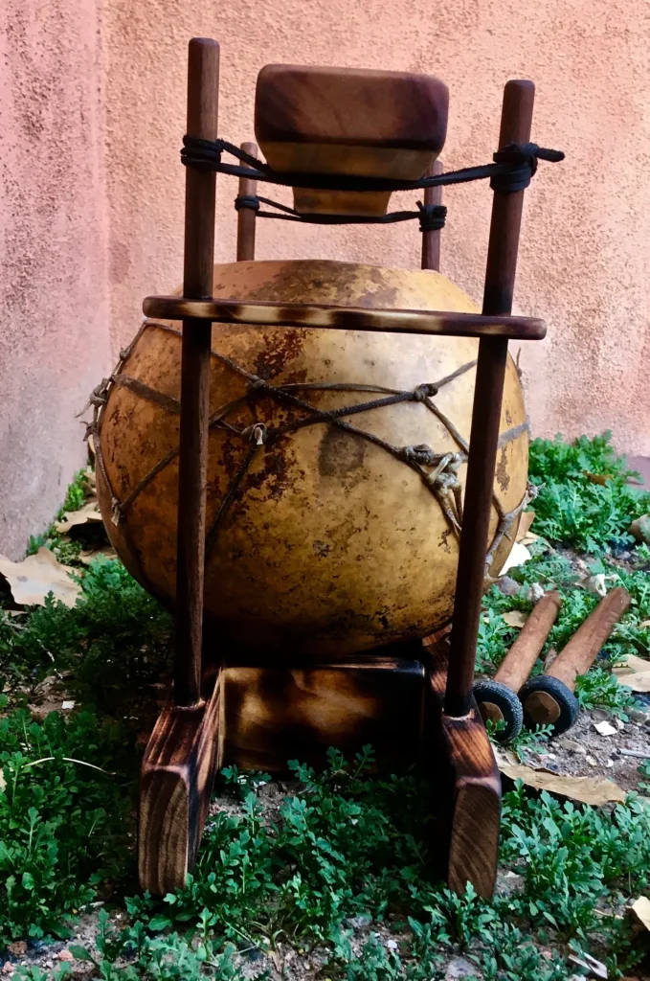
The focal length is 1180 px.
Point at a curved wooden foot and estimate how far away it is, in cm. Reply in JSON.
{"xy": [461, 784], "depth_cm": 86.4}
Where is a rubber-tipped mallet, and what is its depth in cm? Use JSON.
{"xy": [569, 666], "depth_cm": 117.5}
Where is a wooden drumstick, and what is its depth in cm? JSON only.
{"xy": [517, 670], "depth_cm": 113.5}
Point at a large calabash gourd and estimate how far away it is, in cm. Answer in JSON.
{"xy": [316, 482], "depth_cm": 90.1}
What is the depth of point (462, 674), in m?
0.907
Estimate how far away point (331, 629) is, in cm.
94.7
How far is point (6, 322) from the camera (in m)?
1.350
